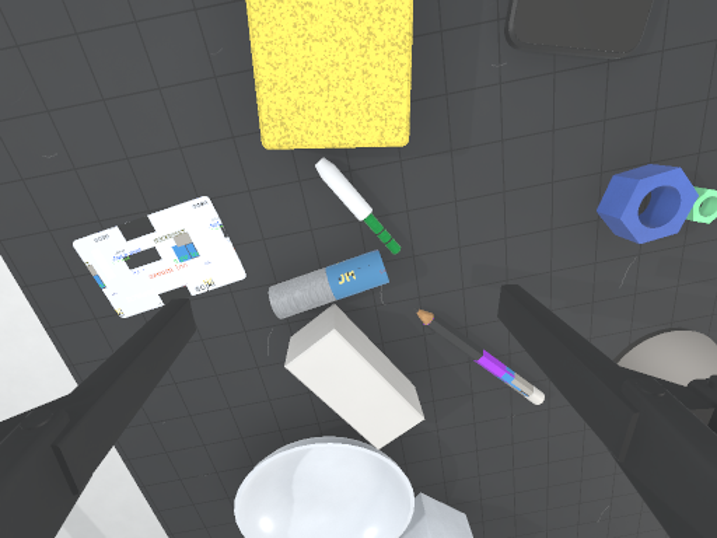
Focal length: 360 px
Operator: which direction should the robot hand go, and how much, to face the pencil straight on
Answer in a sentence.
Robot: Correction is 91 millimeters to the right and 86 millimeters down.
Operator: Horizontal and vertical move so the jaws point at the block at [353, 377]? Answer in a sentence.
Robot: You'd go 4 millimeters to the right and 80 millimeters down.
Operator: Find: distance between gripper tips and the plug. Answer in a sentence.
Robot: I'd put it at 92 millimeters.
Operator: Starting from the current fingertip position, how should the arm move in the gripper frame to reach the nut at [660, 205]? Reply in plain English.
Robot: 188 millimeters to the right, 15 millimeters up and 94 millimeters forward to reach the nut at [660, 205].
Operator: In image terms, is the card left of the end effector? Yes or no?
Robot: yes
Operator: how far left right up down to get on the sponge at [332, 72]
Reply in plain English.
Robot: 5 millimeters to the left and 81 millimeters up in the gripper's own frame.
